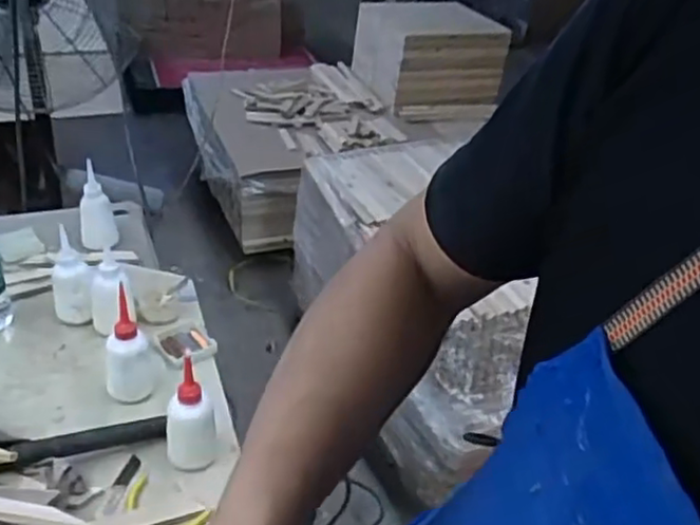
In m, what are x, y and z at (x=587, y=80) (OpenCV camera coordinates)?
(0.104, -0.080, 0.320)

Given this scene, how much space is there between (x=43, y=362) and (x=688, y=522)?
0.948m

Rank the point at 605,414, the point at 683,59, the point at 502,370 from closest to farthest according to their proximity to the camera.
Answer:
the point at 605,414, the point at 683,59, the point at 502,370

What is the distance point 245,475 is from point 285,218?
6.495 ft

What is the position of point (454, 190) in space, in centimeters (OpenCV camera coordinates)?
(5.9, -4.1, 41.0)

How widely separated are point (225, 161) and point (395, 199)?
0.720 m

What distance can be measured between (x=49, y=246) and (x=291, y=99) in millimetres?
1393

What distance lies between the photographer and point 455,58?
8.098 ft

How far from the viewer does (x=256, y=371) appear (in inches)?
82.40

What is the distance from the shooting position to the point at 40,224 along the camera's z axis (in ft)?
4.225

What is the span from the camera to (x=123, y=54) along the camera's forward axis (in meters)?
1.548

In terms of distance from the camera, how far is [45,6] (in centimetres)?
151.8

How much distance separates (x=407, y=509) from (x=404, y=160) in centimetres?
91.1

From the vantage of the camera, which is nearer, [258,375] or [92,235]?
[92,235]

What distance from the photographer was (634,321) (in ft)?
0.876

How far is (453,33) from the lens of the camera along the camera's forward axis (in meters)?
2.487

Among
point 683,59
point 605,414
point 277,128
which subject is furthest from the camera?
point 277,128

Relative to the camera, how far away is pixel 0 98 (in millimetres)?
1609

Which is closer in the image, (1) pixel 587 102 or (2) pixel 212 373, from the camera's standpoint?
(1) pixel 587 102

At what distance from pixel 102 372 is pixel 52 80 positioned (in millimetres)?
924

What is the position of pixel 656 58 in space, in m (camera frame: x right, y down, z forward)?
(0.122, -0.081, 0.291)

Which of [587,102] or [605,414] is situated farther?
[587,102]

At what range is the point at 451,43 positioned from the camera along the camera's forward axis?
2.463 m
